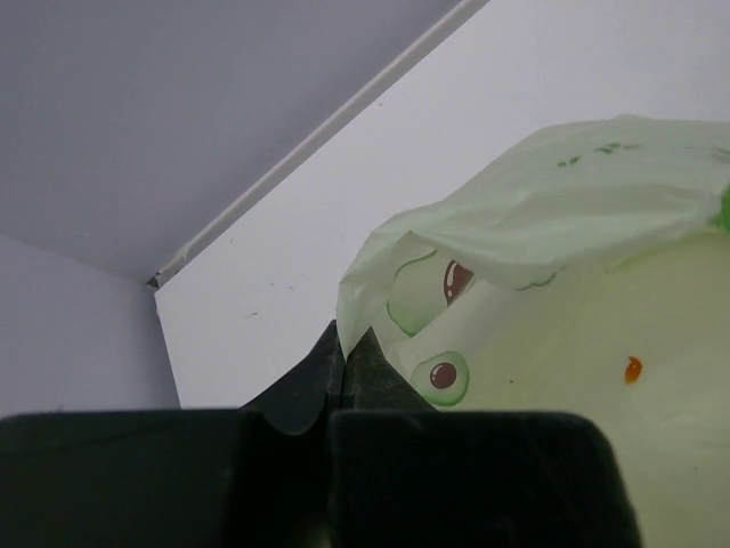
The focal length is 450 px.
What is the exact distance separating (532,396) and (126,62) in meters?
0.46

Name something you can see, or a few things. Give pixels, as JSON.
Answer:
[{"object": "bag", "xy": [569, 285]}]

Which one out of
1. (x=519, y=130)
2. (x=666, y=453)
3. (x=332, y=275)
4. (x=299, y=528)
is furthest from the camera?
(x=332, y=275)

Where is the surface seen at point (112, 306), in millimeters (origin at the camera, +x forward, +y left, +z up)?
(559, 323, -33)

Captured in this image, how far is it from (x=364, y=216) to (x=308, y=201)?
3.31 inches

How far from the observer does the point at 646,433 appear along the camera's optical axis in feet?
0.94

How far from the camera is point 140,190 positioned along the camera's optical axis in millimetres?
528

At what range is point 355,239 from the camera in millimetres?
460

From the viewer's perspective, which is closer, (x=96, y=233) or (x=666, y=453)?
(x=666, y=453)

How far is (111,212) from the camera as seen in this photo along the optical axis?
53.2 cm

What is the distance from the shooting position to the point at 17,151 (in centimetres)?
43.4

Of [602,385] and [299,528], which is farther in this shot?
[602,385]

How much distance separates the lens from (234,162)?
22.03 inches

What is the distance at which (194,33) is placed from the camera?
42.5cm

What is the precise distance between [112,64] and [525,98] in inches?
15.33

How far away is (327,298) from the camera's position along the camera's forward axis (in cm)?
45.2

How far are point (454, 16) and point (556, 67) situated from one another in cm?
16.2

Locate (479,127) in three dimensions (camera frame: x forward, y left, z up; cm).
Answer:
(43.2, -10.8, 14.9)
